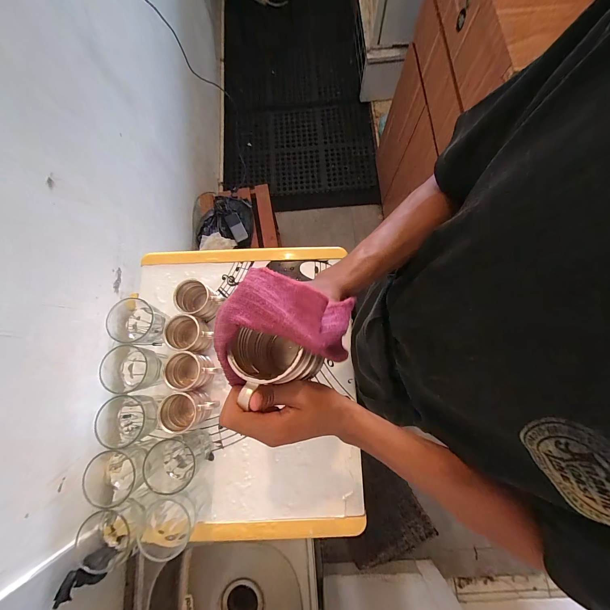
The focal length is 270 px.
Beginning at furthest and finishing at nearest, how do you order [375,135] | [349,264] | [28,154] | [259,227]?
[375,135] > [259,227] > [28,154] > [349,264]

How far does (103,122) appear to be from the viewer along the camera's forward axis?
0.701 m

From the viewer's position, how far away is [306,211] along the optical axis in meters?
1.599

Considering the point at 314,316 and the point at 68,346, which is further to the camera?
the point at 68,346

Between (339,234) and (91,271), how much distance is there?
49.09 inches

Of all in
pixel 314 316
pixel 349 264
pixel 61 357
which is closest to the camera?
pixel 314 316

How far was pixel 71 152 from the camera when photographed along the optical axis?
21.84 inches

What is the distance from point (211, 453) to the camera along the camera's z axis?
58.7cm

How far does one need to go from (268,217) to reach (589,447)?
1151 mm

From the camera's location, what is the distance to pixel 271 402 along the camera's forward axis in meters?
0.261

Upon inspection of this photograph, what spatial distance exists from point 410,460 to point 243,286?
24.6 cm

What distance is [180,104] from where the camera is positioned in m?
1.309

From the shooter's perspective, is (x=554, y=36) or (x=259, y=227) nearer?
(x=554, y=36)

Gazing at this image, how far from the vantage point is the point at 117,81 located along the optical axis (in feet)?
2.567

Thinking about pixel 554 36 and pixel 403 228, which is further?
pixel 554 36

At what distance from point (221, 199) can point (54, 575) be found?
3.826 feet

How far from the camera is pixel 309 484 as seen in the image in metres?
0.583

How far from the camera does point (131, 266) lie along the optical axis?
71.9cm

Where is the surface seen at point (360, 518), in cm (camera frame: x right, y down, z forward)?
(11.3, 43.5, 55.8)

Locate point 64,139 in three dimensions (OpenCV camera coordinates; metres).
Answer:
(-0.473, -0.324, 0.539)

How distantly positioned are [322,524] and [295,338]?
531 mm

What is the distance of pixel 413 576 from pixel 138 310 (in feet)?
4.944

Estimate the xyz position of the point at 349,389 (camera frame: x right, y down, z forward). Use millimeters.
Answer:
(100, 191, 618)
